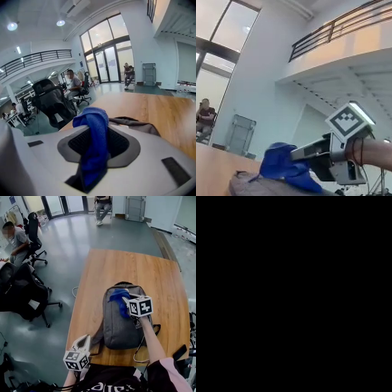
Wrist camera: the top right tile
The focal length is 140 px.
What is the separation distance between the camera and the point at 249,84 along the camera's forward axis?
377.2cm

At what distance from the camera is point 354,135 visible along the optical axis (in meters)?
0.277

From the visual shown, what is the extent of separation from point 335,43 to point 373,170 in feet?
17.428

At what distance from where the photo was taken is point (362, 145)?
0.276 metres

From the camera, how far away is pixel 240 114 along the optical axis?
3.517 m

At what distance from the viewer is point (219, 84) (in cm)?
361.4

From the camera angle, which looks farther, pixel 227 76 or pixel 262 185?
pixel 227 76

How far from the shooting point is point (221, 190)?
31.3 cm

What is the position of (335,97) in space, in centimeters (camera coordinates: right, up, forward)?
(119.5, 4.2, 428.5)

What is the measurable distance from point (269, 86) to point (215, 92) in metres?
1.547

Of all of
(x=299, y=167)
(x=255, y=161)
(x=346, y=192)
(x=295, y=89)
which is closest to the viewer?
(x=299, y=167)

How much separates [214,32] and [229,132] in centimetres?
297.8

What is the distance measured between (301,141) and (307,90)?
1.634 metres

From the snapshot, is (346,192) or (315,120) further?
(315,120)

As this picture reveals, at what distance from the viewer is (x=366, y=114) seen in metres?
3.402

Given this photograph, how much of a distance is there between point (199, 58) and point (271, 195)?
426.6cm

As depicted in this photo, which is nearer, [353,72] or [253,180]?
[253,180]

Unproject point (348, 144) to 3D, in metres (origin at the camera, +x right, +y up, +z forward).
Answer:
(0.112, -0.086, 0.273)

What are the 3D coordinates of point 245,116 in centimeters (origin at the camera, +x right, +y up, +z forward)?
(-128.4, -45.6, 356.8)

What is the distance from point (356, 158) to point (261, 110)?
3707mm

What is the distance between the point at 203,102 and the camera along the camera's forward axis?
2999mm

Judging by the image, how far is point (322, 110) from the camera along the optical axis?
4942 mm

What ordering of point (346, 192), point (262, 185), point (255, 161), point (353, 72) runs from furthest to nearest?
1. point (346, 192)
2. point (353, 72)
3. point (255, 161)
4. point (262, 185)
